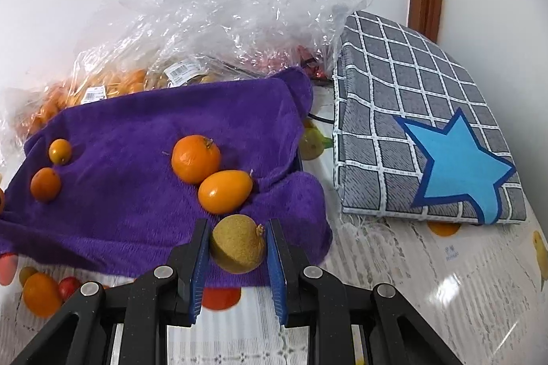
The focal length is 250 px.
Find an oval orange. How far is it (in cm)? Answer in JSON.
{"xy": [225, 191], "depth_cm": 17.8}
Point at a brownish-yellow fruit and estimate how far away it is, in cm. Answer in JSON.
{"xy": [238, 244], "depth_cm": 10.3}
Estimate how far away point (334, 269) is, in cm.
15.2
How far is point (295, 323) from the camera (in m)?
0.065
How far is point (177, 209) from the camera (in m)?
0.200
